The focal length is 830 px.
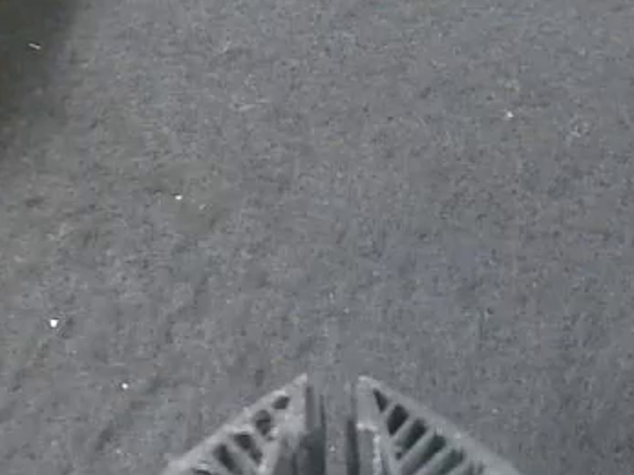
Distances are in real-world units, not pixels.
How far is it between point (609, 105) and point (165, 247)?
12.4 centimetres

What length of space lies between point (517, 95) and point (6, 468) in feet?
0.52

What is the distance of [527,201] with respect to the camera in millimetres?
210

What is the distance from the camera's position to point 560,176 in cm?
21.3

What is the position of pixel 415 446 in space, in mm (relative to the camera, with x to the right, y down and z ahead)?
(14, 30, 115)

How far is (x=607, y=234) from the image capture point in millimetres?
203

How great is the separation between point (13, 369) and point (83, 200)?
4.9 centimetres

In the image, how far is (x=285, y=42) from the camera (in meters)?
0.25

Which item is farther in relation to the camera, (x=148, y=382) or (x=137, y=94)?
(x=137, y=94)

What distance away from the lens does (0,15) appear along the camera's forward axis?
266mm

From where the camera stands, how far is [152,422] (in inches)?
7.60

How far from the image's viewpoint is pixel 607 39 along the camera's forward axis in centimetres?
23.4

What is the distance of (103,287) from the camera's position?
21.3cm

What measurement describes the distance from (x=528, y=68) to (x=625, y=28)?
0.103 feet

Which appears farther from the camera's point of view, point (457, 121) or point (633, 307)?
point (457, 121)

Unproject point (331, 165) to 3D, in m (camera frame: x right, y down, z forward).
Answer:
(0.004, -0.019, 0.223)

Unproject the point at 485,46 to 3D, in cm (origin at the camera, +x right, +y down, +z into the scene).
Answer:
(4.8, -5.4, 23.8)

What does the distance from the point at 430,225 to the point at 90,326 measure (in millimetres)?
88

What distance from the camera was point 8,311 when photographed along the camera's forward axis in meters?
0.21

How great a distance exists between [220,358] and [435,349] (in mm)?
52
